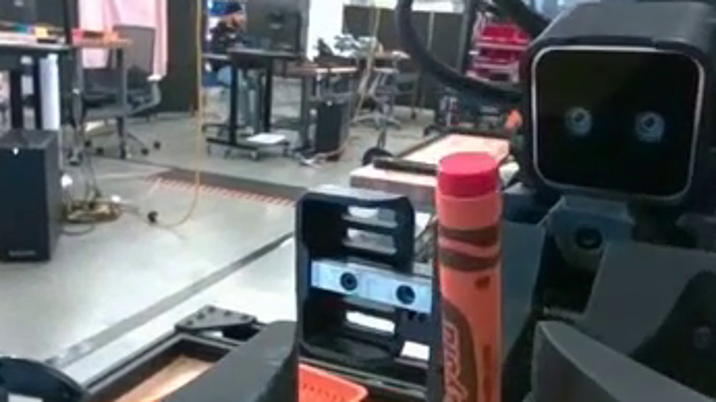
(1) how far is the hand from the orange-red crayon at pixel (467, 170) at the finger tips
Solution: About 35 millimetres
